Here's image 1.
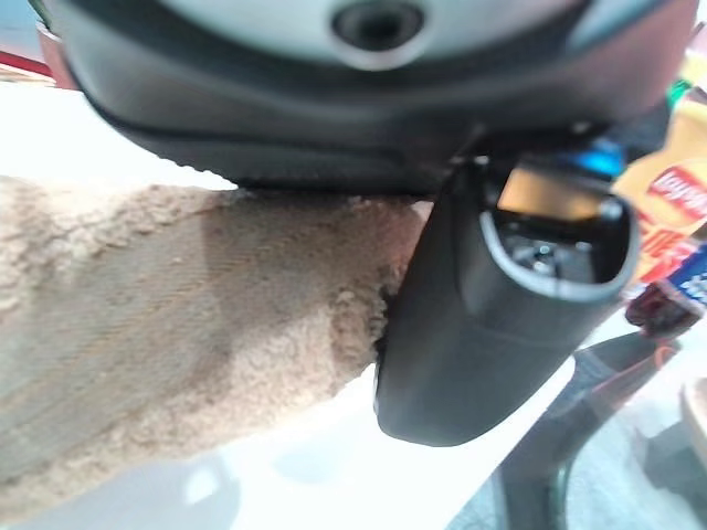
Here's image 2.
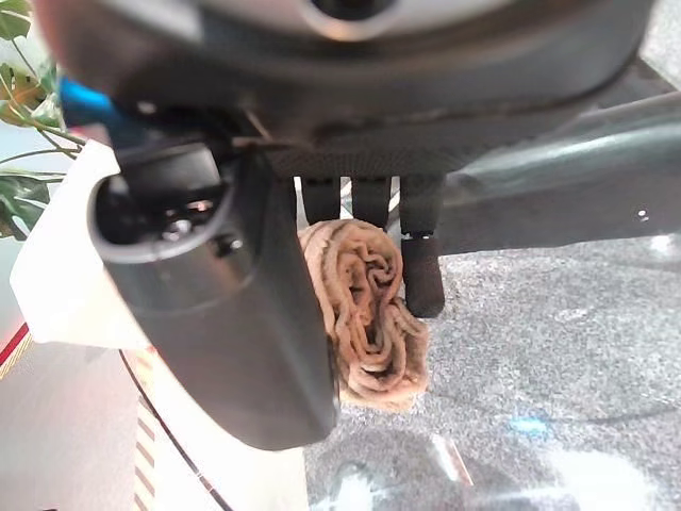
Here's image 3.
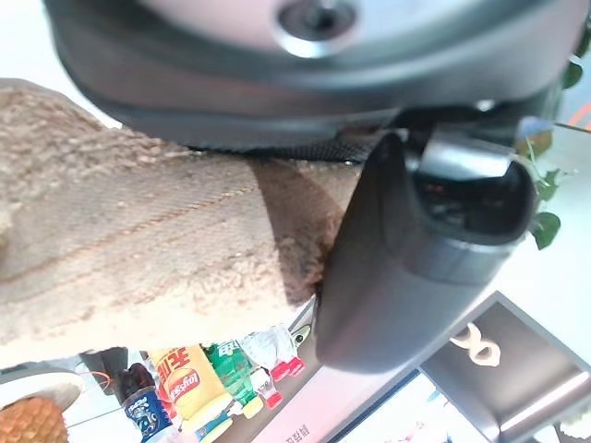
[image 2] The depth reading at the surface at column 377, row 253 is 11.4 centimeters.
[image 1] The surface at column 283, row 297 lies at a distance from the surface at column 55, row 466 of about 6.7 centimeters.
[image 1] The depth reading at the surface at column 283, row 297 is 8.8 centimeters.
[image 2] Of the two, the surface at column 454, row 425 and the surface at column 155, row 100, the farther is the surface at column 454, row 425.
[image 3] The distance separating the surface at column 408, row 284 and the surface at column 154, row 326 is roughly 8.8 centimeters.
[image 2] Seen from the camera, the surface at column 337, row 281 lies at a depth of 10.0 centimeters.
